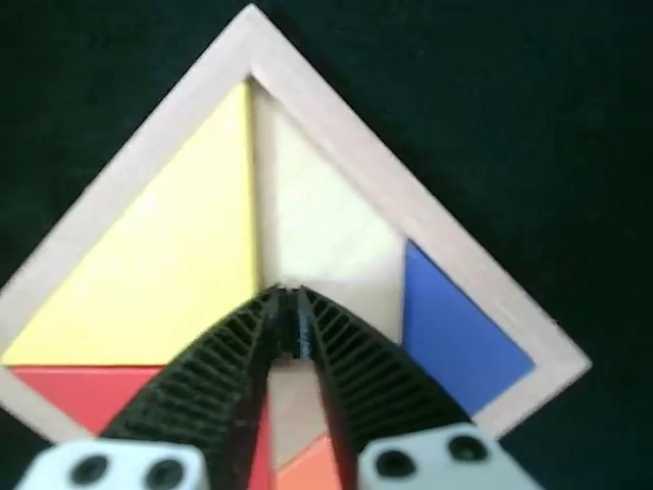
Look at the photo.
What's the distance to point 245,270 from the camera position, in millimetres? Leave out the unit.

128

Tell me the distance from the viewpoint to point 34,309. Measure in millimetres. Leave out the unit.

132

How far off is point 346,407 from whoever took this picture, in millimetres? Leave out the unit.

88

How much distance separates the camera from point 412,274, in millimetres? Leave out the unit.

129

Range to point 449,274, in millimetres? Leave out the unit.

128

